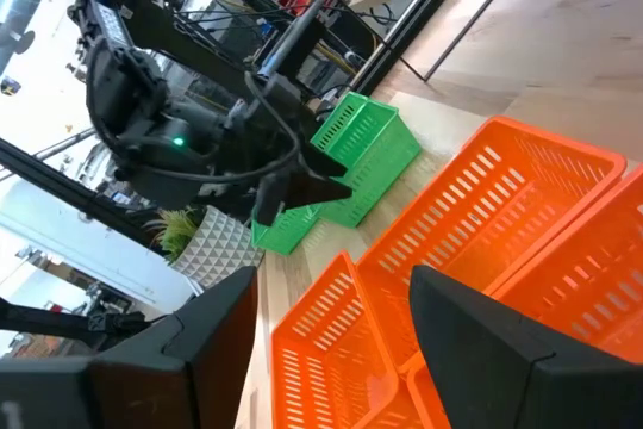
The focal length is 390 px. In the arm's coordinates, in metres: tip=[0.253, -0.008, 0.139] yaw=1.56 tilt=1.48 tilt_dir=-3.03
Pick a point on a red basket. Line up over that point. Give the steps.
Red basket: at (524, 179)
Where the gripper would land: below the picture
Gap right in the picture: about 0.059 m
Gap up in the picture: about 0.181 m
Picture right, in the arm's axes = (cos(yaw), sin(yaw)) = (cos(1.56), sin(1.56)) = (0.011, 1.000)
Picture up, in the arm's axes = (-sin(yaw), cos(yaw)) = (-1.000, 0.011)
Move = gap right * picture right + gap up * picture up = 0.059 * (0.011, 1.000) + 0.181 * (-1.000, 0.011) = (-0.180, 0.061) m
Goal = tip + move = (0.253, -0.008) + (-0.180, 0.061) = (0.073, 0.053) m
Distance to move = sqrt((-0.180)^2 + 0.061^2) = 0.190 m
Already lined up (within 0.02 m)? 0.190 >= 0.02, so no
